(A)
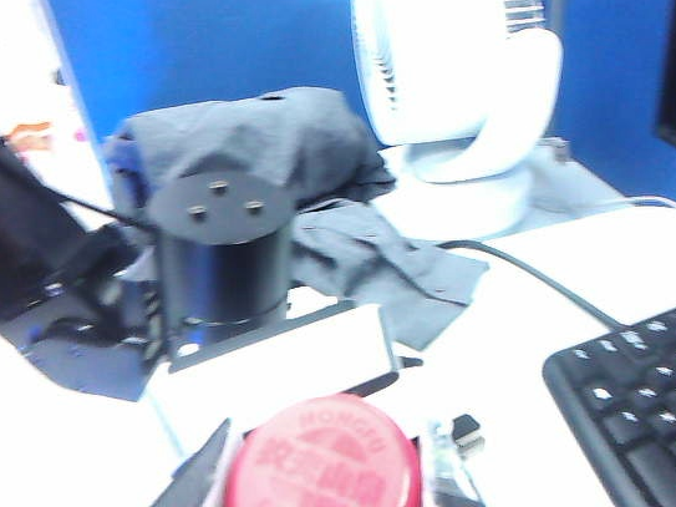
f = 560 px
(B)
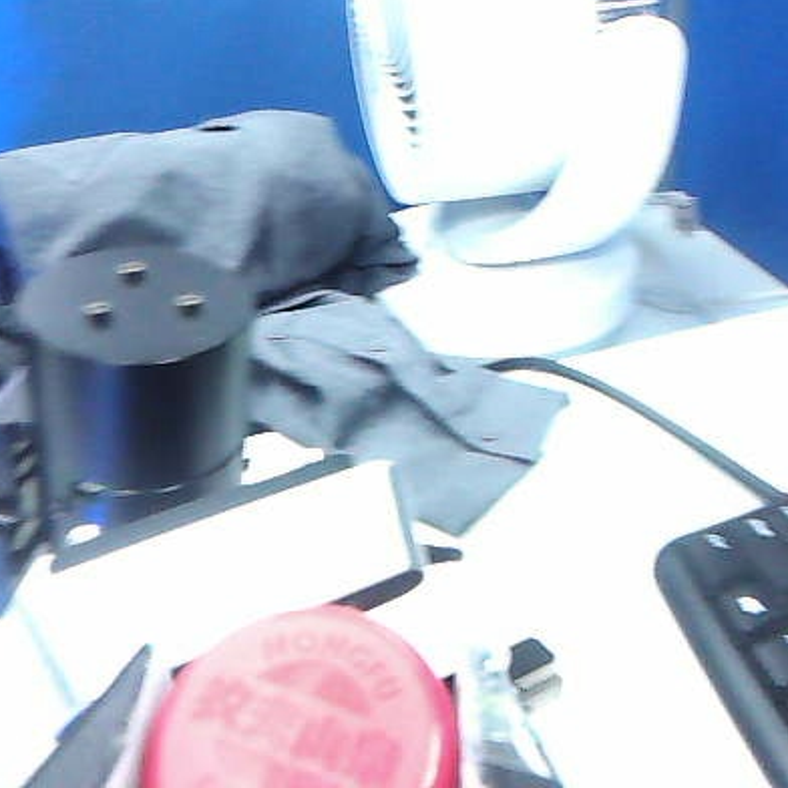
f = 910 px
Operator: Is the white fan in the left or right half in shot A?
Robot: Right
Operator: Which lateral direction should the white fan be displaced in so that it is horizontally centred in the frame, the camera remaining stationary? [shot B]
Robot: Left
